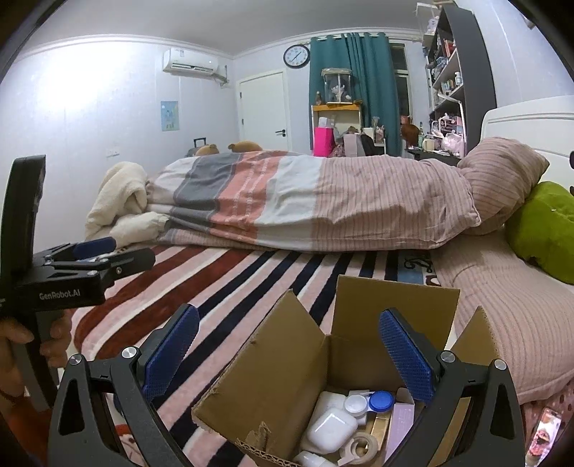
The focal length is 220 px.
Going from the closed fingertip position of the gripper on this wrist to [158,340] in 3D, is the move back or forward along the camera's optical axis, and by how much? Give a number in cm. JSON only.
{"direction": "back", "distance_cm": 5.5}

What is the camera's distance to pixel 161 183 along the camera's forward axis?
0.75m

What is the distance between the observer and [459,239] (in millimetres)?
442

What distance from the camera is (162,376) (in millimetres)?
67

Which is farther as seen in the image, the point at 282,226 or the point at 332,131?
the point at 332,131

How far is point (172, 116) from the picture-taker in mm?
2177

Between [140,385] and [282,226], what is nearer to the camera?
[140,385]

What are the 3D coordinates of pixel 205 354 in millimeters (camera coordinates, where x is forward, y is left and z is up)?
(319, 132, -180)

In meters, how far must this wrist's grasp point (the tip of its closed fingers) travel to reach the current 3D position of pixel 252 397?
0.08

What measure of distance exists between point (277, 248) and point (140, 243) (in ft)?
1.72

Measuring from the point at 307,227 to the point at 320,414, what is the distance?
1.433 ft

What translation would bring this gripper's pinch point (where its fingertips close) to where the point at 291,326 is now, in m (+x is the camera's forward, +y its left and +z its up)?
(0.061, -0.004, -0.036)

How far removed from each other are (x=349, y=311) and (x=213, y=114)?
341.5 cm

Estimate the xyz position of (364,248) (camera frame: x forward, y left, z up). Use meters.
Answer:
(0.519, -0.193, -0.009)

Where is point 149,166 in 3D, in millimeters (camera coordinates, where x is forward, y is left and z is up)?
(2074, 1565, 904)

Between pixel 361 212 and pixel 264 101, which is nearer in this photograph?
pixel 361 212

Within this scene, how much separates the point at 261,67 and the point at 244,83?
40.2cm

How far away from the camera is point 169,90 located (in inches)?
78.61

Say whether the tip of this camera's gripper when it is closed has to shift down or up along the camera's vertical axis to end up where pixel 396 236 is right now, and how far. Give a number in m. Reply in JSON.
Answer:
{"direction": "up", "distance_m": 0.056}

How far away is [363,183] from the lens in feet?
1.81

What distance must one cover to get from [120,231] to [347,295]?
0.82 meters

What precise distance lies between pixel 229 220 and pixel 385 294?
1.758 feet

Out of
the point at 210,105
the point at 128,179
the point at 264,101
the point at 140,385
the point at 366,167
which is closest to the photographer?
the point at 140,385

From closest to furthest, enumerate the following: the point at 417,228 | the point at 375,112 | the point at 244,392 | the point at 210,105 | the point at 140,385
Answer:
the point at 140,385 → the point at 244,392 → the point at 417,228 → the point at 375,112 → the point at 210,105

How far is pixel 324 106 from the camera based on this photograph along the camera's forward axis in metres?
2.34

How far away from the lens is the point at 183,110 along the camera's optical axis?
2.29 meters

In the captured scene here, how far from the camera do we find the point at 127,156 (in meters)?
1.80
